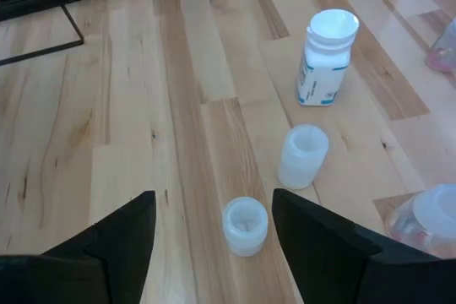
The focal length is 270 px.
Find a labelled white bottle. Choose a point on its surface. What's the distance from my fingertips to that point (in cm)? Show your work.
Where the fingertips would meet: at (213, 202), depth ≈ 11.0 cm
Labelled white bottle: at (323, 57), depth ≈ 24.1 cm
Ahead = object depth - fingertip depth = 24.1 - 11.0 = 13.1 cm
Right of the fingertips ≈ 11.0 cm
Down from the fingertips ≈ -10.5 cm
Distance = sqrt(ahead^2 + right^2 + down^2) = sqrt(13.1^2 + 11.0^2 + (-10.5)^2) = 20.1 cm
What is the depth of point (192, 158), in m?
0.29
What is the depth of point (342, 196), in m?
0.24
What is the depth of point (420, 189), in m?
0.23
